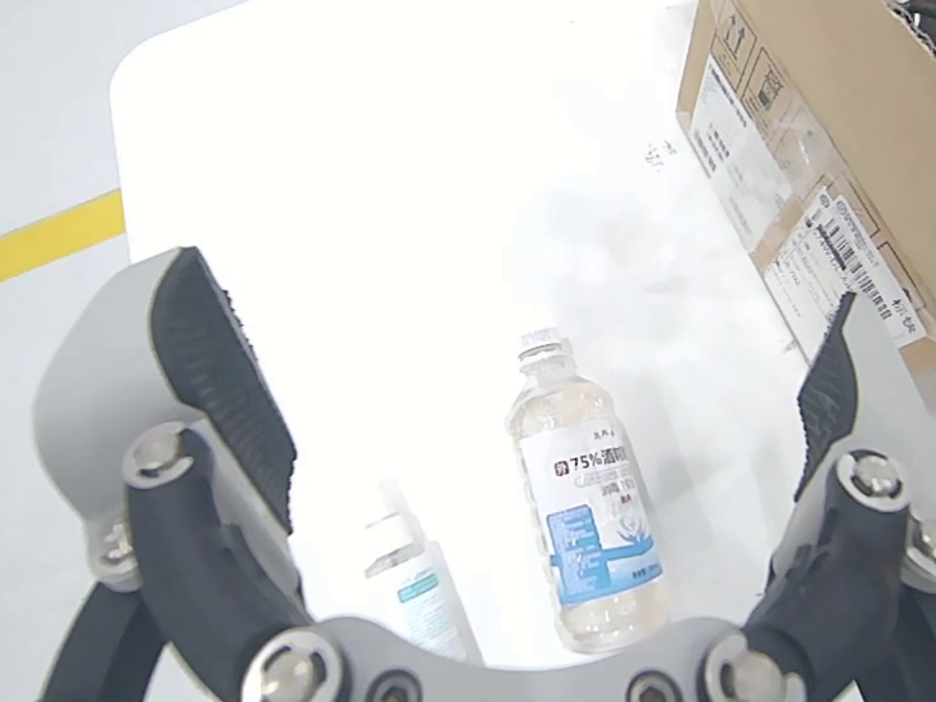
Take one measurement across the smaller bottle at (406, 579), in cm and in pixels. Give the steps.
Physical span ~ 4.3 cm
Edge pixels: (374, 593), (444, 565)
Span in the image = sqrt((444 - 374)**2 + (593 - 565)**2) = 75 px
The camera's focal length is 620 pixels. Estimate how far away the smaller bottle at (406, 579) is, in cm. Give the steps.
Depth = focal length * physical span / span in the image = 620 * 4.3 / 75 = 35.5 cm
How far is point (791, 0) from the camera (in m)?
0.242
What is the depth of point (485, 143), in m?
0.479
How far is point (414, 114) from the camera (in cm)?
49.2
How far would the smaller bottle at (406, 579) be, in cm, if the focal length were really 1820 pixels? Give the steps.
Depth = focal length * physical span / span in the image = 1820 * 4.3 / 75 = 104.3 cm
